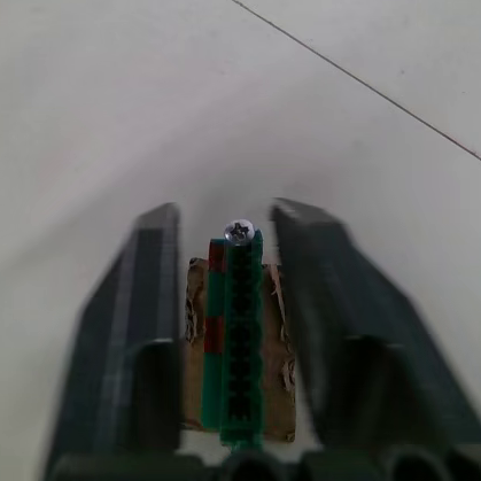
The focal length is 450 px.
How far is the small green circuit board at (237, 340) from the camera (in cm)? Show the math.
Actual size ≈ 1.2 cm
Endpoints: (204, 340), (261, 340)
Apparent size = 261 - 204 = 57 px
Distance = focal length * actual size / apparent size = 450 * 1.2 / 57 = 9.5 cm
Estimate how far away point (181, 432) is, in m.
0.074
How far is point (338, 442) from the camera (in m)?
0.073
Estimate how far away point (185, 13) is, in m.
0.185
